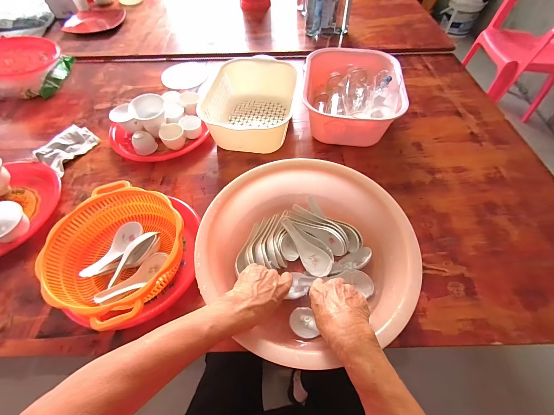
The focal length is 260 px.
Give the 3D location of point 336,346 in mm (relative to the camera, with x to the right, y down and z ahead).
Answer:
(65, 153, 284)

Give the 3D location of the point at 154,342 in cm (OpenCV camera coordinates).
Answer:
(-12.0, 13.2, 25.3)

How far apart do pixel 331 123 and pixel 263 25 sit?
2.358 ft

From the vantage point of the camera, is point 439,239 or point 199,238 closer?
point 199,238

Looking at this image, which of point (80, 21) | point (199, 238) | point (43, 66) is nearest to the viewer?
point (199, 238)

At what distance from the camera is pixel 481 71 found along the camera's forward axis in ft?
4.66

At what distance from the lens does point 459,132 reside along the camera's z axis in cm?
66.7

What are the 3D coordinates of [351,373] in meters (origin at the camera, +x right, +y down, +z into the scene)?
(0.079, 0.177, 0.276)

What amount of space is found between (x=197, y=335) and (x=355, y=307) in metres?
0.19

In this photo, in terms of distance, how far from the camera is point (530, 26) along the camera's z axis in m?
1.35

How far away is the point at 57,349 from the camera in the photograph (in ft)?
1.34

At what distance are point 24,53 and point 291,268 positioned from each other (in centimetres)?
104.5

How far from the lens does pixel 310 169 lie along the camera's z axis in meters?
0.48

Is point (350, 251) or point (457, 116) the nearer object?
point (350, 251)

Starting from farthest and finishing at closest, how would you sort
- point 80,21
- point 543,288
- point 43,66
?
1. point 80,21
2. point 43,66
3. point 543,288

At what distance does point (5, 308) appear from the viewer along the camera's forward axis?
0.45m

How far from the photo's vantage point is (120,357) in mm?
236

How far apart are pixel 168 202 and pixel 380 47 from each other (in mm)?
875

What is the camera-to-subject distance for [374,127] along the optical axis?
0.57m

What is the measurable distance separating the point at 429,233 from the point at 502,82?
4.034 feet

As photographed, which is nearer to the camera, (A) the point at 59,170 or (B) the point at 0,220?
(B) the point at 0,220

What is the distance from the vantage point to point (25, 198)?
574mm

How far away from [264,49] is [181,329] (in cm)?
100.3
